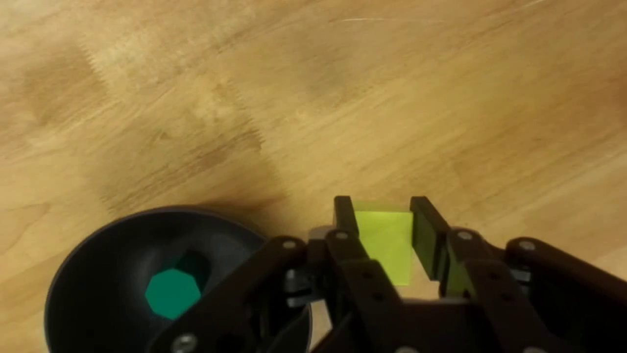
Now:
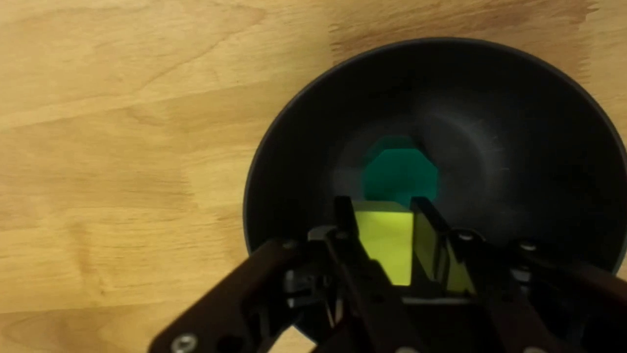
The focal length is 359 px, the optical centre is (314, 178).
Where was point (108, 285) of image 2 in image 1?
out of view
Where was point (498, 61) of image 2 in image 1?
[176, 214]
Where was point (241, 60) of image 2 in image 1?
[44, 240]
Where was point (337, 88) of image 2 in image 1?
[94, 254]
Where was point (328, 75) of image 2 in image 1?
[71, 256]
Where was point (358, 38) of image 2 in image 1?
[123, 200]
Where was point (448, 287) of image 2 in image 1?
on the gripper
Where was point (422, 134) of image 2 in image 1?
[196, 247]
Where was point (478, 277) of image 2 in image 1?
on the gripper
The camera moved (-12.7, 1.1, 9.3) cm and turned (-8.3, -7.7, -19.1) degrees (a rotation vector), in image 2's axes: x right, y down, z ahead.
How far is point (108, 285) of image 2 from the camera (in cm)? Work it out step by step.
In image 1: out of view, so can't triangulate
Estimated depth ≈ 29.4 cm
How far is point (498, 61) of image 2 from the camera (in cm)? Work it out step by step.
In image 1: (176, 214)
Lens distortion: small
With the camera's turn undone = (176, 214) rotated by (8.3, 7.7, 19.1) degrees = (232, 125)
Parallax in x = 232 - 498 = -266 px
Pixels from centre = 232 - 314 = -82 px
Depth = (focal length · move right - pixels from centre · move ahead) / parallax = (359 · (-12.7) - (-82) · 9.3) / (-266) = (-4559.3 - (-762.6)) / (-266) = -3796.7 / (-266) = 14.3 cm
